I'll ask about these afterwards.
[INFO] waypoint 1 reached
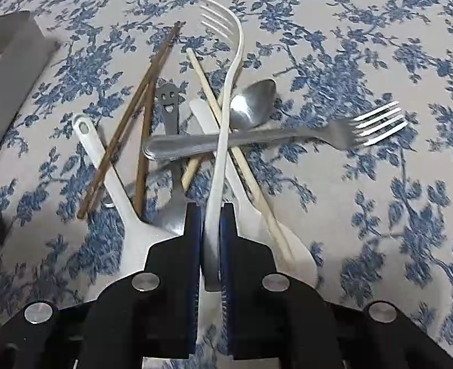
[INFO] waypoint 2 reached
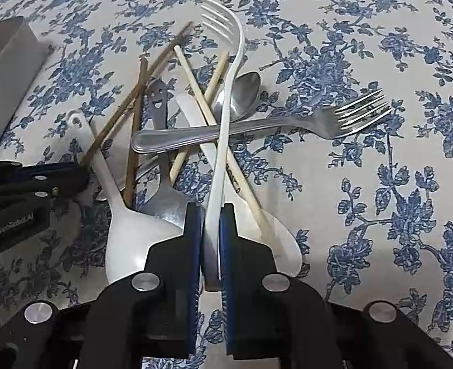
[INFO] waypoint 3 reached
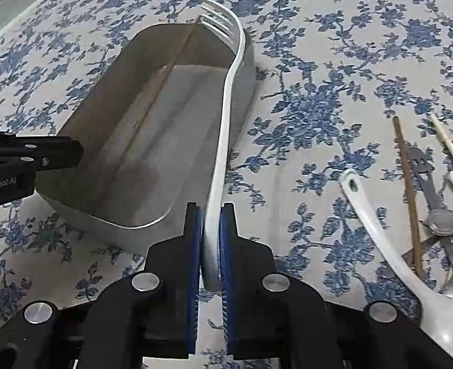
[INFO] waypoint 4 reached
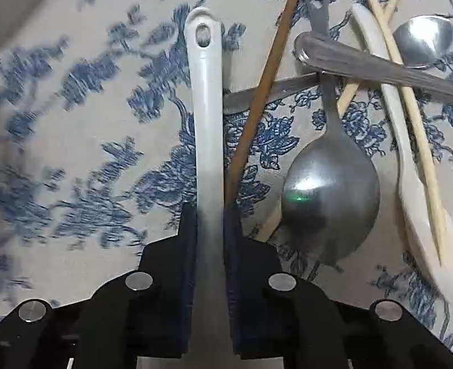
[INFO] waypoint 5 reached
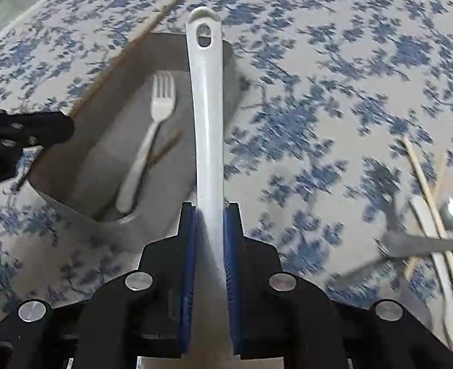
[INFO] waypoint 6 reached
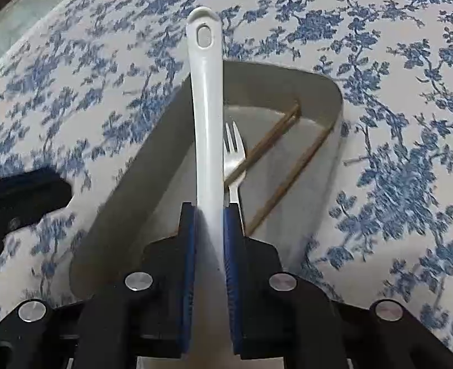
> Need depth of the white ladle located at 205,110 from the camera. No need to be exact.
Roughly 14 centimeters.
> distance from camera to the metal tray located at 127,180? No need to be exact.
23 centimeters, roughly.
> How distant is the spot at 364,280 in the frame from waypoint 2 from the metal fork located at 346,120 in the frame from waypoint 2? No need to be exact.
11 centimeters or so.
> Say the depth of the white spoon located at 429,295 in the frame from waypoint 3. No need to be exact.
It's 18 centimeters away.
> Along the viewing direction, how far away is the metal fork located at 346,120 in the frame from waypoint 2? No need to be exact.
Depth: 23 centimeters.
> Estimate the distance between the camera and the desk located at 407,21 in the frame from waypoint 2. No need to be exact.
27 centimeters.
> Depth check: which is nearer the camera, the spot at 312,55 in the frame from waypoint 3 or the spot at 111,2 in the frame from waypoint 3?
The closer one is the spot at 312,55 in the frame from waypoint 3.
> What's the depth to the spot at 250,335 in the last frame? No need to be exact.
Its depth is about 7 centimeters.
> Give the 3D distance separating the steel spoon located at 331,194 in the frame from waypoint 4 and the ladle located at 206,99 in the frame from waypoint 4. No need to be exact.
The distance is about 6 centimeters.
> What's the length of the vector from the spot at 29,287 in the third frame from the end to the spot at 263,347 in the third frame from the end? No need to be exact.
The distance is about 11 centimeters.
